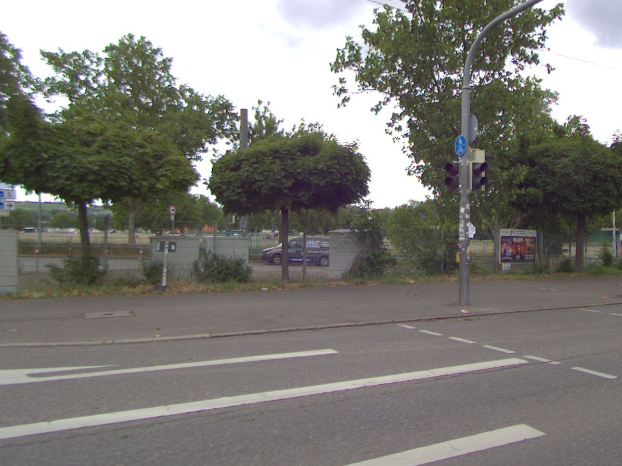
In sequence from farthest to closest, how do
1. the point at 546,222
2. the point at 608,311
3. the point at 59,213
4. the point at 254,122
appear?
the point at 546,222 → the point at 254,122 → the point at 59,213 → the point at 608,311

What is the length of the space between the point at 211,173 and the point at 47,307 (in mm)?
4938

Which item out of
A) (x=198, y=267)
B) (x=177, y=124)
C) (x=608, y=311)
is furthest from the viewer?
(x=177, y=124)

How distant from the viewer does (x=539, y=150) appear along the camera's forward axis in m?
17.8

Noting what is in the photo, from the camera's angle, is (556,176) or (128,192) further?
(556,176)

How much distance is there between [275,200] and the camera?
12.8 meters

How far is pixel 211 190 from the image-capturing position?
1306cm

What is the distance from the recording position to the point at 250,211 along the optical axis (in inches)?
577

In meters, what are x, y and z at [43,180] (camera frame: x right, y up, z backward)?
(-5.11, 0.97, -10.29)

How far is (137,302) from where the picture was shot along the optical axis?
31.7 ft

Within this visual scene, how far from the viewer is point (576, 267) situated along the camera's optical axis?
18473mm

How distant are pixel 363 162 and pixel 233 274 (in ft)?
14.2

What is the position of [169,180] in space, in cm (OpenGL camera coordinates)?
(-308, 112, -1155)

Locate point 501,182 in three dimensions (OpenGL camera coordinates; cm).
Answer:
(599, 154, -1573)

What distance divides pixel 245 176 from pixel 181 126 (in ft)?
68.8

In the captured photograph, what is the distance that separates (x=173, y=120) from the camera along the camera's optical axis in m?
30.2

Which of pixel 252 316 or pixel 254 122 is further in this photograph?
pixel 254 122

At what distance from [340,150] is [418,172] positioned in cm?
435

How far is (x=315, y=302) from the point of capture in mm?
10089

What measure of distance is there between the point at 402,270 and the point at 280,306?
7093 millimetres

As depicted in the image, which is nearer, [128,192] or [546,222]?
[128,192]

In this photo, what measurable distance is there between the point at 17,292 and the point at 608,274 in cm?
1731

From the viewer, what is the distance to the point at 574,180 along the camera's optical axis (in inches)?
660
